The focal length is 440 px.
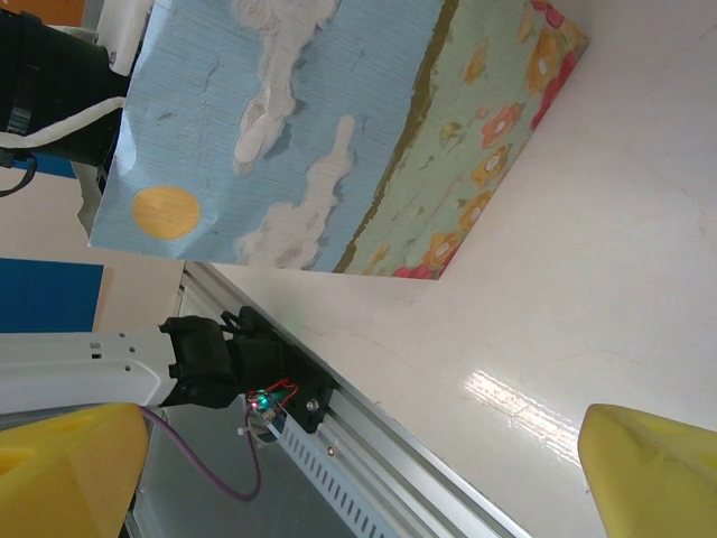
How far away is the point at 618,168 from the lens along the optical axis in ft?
0.942

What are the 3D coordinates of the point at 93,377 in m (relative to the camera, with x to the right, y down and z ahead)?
(-0.219, 0.090, 0.364)

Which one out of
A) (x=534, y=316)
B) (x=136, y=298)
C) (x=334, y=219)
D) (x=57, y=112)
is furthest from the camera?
(x=136, y=298)

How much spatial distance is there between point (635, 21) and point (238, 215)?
0.285m

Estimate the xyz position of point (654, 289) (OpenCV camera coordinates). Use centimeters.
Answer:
(18.3, 1.3, 26.8)

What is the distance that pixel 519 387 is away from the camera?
0.325 metres

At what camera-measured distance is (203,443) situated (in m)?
0.669

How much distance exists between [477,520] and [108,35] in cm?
39.5

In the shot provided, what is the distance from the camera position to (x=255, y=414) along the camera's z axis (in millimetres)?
549

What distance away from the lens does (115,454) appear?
0.085 m

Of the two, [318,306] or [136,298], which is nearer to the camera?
[318,306]

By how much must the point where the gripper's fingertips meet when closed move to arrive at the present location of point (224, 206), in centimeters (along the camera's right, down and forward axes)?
(-6.5, -6.3, 11.7)

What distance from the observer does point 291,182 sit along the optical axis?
0.224 m

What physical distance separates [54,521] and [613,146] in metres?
0.334

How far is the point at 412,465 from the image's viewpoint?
1.278ft

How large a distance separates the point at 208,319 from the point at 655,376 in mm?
398

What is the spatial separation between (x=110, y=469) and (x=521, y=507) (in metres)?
0.318

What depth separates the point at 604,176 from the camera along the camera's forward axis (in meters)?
0.293

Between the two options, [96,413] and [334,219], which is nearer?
[96,413]

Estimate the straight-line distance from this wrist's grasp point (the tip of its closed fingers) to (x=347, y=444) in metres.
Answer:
0.384

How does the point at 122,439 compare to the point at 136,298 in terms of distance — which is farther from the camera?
the point at 136,298

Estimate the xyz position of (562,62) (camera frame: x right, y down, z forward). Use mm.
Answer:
(140, -140, 296)

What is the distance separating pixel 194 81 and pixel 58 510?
15.0 centimetres

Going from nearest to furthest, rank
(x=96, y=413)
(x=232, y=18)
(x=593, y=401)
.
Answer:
(x=96, y=413) < (x=232, y=18) < (x=593, y=401)

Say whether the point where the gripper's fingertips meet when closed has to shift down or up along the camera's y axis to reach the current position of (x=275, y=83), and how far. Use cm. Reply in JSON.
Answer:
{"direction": "up", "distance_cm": 11.2}

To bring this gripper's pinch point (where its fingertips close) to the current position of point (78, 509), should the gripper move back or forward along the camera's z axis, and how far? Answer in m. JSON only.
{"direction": "back", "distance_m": 0.019}

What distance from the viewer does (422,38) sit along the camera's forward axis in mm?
213
